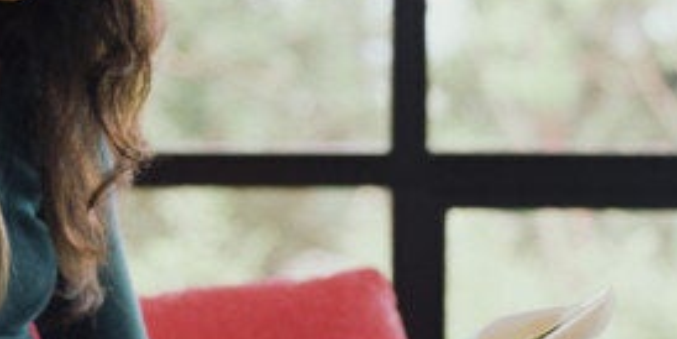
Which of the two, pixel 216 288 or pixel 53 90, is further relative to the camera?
pixel 216 288

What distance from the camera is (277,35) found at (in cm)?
335

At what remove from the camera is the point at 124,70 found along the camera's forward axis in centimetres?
205

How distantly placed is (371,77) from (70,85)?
134 centimetres

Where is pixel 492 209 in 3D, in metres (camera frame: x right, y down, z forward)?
(0.23, 0.06, 3.08)

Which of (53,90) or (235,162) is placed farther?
(235,162)

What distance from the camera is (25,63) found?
2009mm

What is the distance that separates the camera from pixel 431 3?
3068mm

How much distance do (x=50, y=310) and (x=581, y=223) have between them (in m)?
1.43

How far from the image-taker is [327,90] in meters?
3.33

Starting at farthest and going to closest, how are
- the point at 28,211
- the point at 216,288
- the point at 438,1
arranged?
the point at 438,1, the point at 216,288, the point at 28,211

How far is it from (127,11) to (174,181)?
102cm

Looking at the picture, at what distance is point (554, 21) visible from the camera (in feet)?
11.2

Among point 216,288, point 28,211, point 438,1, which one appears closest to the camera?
point 28,211

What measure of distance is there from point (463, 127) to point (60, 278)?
1.41m

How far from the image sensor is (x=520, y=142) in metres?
3.44

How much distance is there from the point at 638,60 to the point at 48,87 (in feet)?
5.43

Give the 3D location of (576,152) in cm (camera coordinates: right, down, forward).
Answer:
(36, -3, 308)

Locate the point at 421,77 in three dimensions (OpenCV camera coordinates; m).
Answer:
(0.12, -0.14, 3.06)

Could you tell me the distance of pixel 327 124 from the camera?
334 centimetres

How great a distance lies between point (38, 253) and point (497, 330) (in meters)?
0.47

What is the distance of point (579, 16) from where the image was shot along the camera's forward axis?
134 inches
